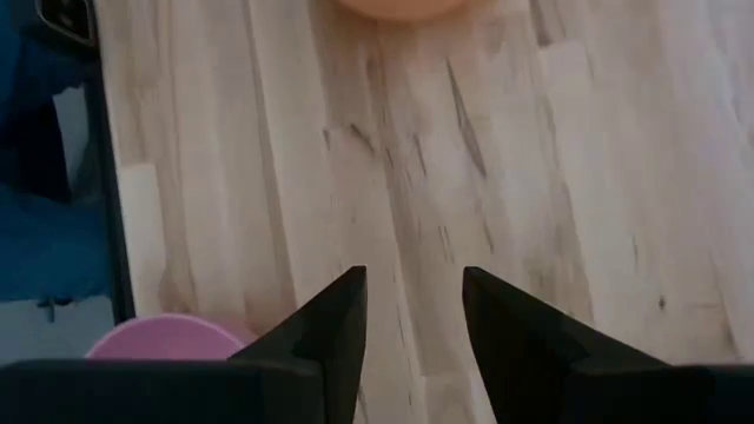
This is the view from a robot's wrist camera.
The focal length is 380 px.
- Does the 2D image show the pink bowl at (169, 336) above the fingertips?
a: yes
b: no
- b
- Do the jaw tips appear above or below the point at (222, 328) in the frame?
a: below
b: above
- b
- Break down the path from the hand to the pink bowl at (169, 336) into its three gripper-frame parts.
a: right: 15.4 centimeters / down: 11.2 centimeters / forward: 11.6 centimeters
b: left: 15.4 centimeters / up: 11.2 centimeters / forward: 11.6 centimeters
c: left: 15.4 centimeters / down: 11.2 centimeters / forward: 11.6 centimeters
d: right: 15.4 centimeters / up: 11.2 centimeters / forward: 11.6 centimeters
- c
